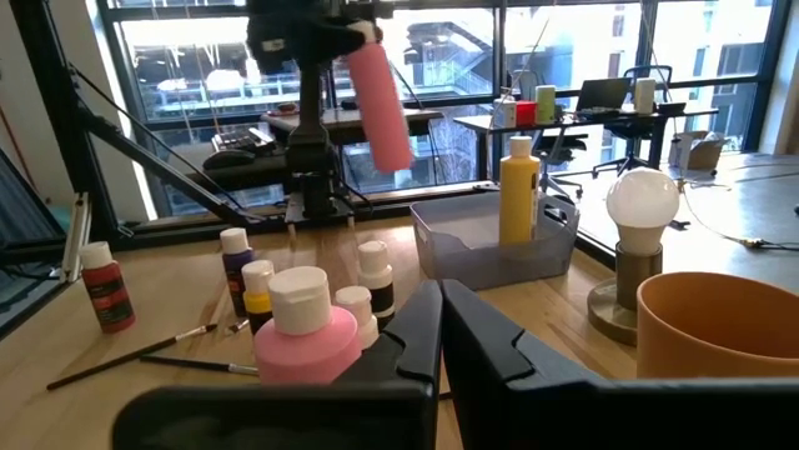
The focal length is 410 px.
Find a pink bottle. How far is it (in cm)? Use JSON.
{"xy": [306, 341], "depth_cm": 18.1}
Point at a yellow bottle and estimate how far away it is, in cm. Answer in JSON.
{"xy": [519, 169], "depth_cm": 48.0}
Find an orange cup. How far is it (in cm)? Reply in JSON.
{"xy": [717, 319], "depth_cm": 24.8}
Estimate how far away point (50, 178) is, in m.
3.15
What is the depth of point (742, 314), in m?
0.24
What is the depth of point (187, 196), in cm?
70.6
